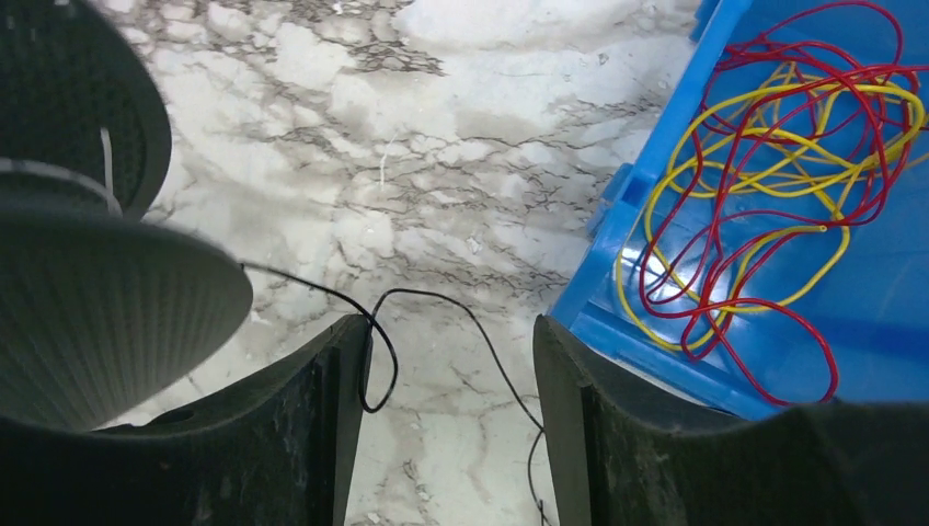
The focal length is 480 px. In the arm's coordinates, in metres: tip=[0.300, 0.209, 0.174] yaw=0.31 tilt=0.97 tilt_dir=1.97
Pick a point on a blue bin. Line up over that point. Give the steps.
Blue bin: at (866, 306)
Spot straight below the gripper: (494, 318)
Offset right in the image: about 0.188 m
Offset up in the image: about 0.005 m
Image right, in the arm's axes = (cos(yaw), sin(yaw)) = (cos(0.31), sin(0.31)) = (0.952, 0.305)
Image up, in the arm's axes = (-sin(yaw), cos(yaw)) = (-0.305, 0.952)
Move = offset right * image right + offset up * image up = 0.188 * (0.952, 0.305) + 0.005 * (-0.305, 0.952) = (0.177, 0.062) m
Target = tip + move = (0.300, 0.209) + (0.177, 0.062) = (0.477, 0.271) m
Length of the move = sqrt(0.177^2 + 0.062^2) = 0.188 m
Lined up already (within 0.02 m)? 0.188 >= 0.02, so no
